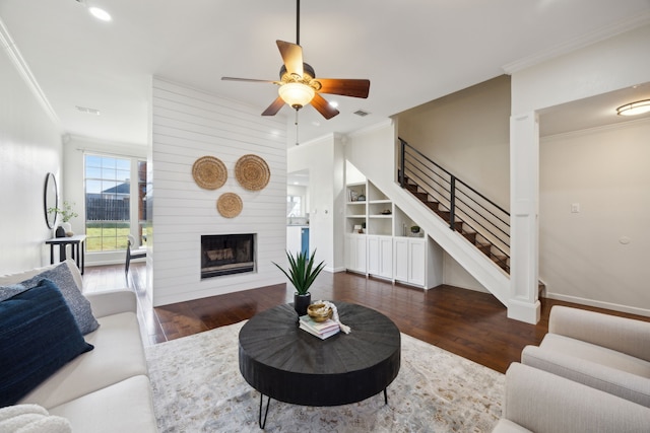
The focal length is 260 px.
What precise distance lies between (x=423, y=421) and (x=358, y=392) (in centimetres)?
63

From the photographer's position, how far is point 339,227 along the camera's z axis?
582cm

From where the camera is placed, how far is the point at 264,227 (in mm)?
4621

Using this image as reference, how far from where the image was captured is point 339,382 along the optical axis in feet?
4.30

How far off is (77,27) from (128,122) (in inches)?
119

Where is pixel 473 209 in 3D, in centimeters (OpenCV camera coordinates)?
(258, -12, 456)

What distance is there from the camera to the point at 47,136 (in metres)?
4.57

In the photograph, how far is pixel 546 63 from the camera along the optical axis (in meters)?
2.93

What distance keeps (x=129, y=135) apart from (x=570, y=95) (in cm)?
785

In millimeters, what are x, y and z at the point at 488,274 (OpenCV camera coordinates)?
(2255, 801, 3643)

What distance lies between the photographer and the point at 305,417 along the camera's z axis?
1.64 meters

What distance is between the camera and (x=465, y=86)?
362 centimetres

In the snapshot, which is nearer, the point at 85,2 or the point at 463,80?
the point at 85,2

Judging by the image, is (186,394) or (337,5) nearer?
(186,394)

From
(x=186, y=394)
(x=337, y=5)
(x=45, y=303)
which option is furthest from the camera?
(x=337, y=5)

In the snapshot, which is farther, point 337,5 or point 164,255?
point 164,255

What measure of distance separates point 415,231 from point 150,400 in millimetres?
4347

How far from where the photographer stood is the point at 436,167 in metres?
5.09

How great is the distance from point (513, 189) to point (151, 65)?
184 inches

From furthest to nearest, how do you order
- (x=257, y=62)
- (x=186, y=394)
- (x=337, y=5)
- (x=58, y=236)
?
(x=58, y=236) → (x=257, y=62) → (x=337, y=5) → (x=186, y=394)

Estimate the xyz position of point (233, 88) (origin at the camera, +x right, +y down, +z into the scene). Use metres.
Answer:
(-1.34, -1.87, 3.85)

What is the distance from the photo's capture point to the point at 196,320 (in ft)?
10.2

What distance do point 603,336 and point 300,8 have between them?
3284 mm
